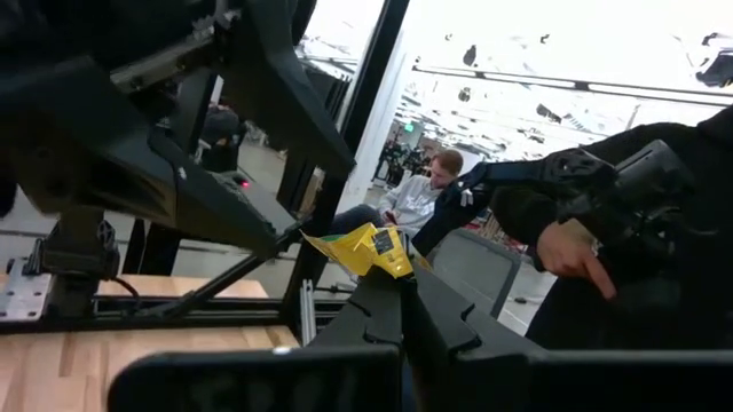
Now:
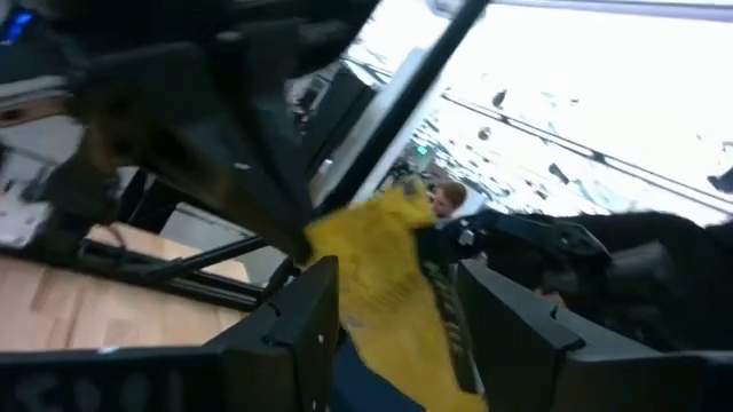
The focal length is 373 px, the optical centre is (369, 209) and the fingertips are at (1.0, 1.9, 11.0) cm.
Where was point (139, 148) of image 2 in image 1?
[75, 184]
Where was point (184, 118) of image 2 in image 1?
[105, 135]
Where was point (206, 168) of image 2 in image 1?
[149, 186]
